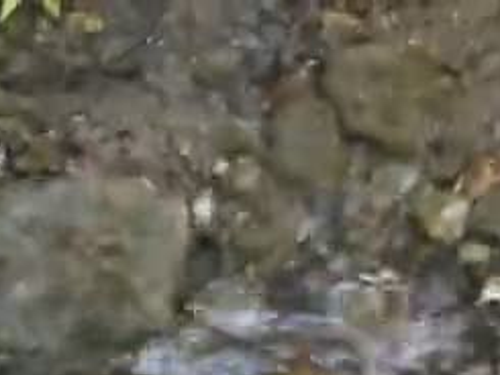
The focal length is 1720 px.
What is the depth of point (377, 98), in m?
2.355
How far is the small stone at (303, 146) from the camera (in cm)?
233.4
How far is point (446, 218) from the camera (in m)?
2.291
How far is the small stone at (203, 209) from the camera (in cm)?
229.7
